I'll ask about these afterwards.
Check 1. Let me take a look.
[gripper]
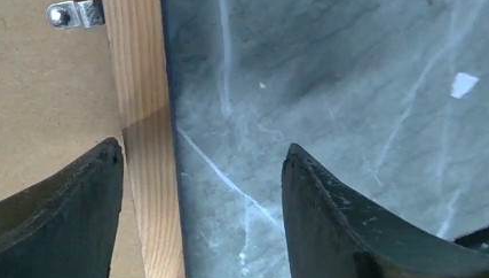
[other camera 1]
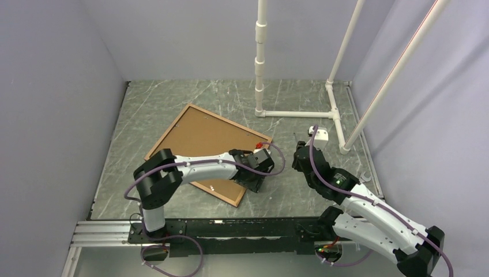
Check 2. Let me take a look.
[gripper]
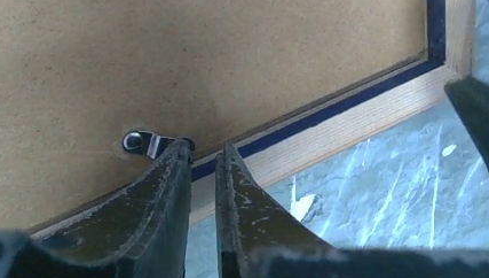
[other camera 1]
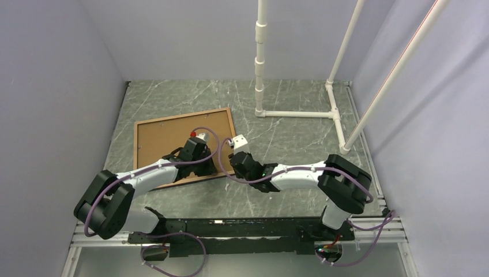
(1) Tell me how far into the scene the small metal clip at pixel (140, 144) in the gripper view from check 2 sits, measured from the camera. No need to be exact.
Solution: approximately 149 mm
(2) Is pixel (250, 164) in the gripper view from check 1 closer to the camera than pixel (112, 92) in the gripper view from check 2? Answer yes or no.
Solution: no
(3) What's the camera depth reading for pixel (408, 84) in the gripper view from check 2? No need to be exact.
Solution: approximately 182 mm
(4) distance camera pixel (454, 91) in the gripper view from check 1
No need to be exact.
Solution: approximately 172 mm
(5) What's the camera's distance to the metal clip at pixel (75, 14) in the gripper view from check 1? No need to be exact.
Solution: approximately 139 mm
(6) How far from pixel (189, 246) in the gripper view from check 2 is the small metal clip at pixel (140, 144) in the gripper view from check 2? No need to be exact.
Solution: approximately 54 mm
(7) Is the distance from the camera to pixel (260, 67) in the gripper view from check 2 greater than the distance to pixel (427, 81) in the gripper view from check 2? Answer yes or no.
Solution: no
